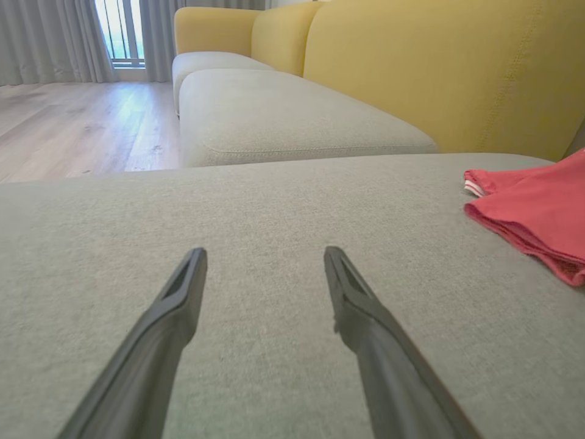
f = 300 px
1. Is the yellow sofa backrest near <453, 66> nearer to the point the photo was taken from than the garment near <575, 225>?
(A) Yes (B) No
B
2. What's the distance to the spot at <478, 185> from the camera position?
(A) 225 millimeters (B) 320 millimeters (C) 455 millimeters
B
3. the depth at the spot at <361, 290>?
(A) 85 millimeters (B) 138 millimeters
A
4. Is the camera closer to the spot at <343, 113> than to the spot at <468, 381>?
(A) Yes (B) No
B
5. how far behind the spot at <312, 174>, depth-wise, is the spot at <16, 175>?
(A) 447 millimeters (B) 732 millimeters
B
